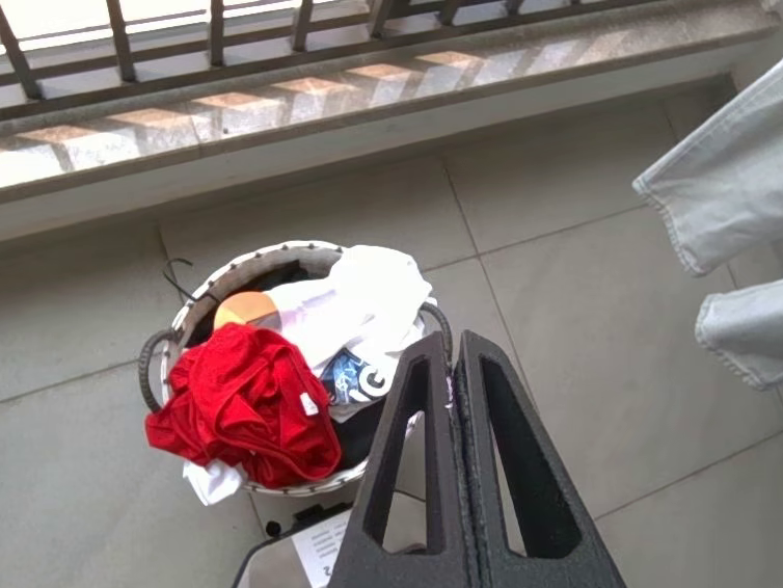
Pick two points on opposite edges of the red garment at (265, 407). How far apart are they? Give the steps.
Physical size ≈ 22.8 cm
Edges: (170, 376), (333, 429)
Size in pixels = √((333 - 170)² + (429 - 376)²) = 171 px
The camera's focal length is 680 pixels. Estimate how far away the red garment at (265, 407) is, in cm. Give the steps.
Depth = focal length × physical size / size in pixels = 680 × 22.8 / 171 = 90.7 cm
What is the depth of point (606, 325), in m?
1.521
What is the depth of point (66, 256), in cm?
124.7
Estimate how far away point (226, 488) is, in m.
0.926
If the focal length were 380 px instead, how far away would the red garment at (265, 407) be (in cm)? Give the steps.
Depth = focal length × physical size / size in pixels = 380 × 22.8 / 171 = 50.7 cm
